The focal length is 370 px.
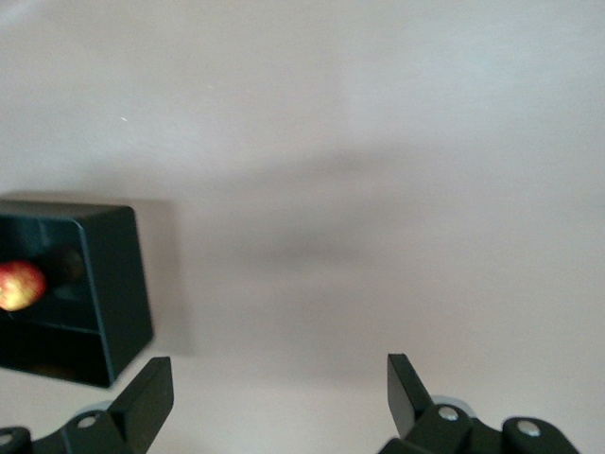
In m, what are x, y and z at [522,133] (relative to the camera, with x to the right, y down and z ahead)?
(0.220, -0.096, 0.367)

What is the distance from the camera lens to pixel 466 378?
460mm

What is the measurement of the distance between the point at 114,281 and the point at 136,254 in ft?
0.197

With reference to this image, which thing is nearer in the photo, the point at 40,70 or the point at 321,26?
the point at 321,26

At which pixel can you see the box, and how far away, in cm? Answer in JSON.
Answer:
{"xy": [95, 285], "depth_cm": 44.7}

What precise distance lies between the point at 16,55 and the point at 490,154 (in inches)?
24.68

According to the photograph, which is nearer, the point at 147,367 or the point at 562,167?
the point at 147,367

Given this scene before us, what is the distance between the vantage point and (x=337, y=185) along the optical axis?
17.09 inches

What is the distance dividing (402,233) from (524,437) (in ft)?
1.136

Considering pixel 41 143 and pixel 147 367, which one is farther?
pixel 41 143

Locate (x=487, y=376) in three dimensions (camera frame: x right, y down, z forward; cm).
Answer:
(22.7, 18.5, 45.2)

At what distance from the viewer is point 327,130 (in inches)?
16.47

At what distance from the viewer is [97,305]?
1.481 feet

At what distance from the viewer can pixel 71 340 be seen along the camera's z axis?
59.1cm

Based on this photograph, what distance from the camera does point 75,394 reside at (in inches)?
26.18

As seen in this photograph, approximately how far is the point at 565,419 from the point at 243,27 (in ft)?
1.969

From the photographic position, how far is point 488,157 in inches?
15.01

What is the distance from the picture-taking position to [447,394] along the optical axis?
18.68 inches
